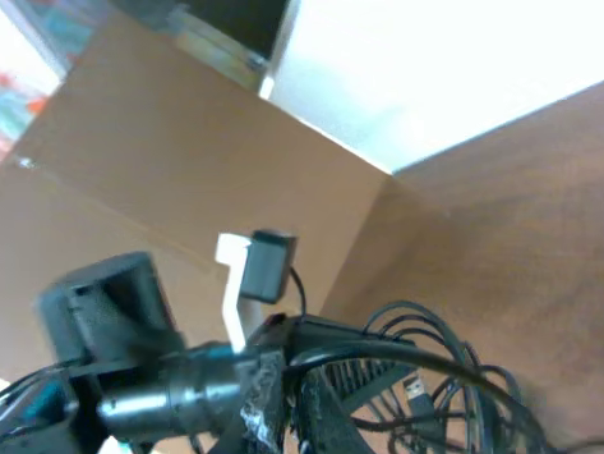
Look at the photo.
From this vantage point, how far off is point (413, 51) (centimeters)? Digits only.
60.8
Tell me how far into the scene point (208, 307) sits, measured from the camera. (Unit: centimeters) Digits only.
93.2
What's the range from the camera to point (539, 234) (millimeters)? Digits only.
449
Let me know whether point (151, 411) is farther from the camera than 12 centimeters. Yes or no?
Yes
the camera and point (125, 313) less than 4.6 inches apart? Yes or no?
No
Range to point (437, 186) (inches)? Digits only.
29.7
